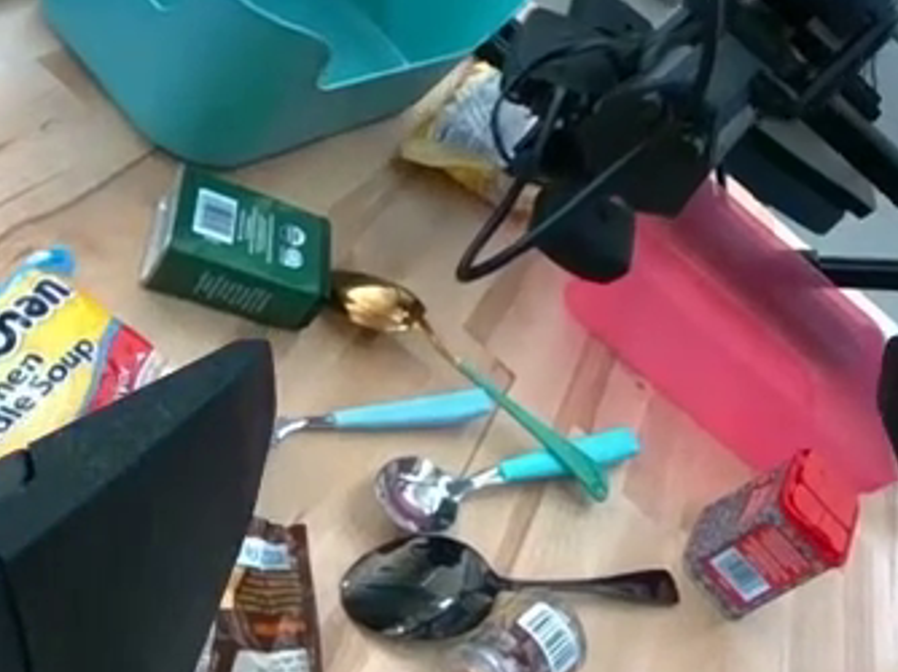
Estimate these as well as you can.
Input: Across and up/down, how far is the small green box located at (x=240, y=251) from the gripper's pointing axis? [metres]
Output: The gripper should go 0.134m to the left and 0.097m down.
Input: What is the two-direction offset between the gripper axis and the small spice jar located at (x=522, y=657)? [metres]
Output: The in-plane displacement from the gripper axis to the small spice jar located at (x=522, y=657) amounts to 0.003m to the left and 0.229m down.
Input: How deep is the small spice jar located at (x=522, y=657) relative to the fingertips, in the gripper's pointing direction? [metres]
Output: 0.171m in the pointing direction.
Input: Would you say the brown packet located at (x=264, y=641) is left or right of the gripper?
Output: Going by the photo, left.
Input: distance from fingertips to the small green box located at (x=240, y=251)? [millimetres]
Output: Around 325mm, I'd say.
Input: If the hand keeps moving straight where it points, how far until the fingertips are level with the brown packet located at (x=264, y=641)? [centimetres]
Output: Still 14.3cm.
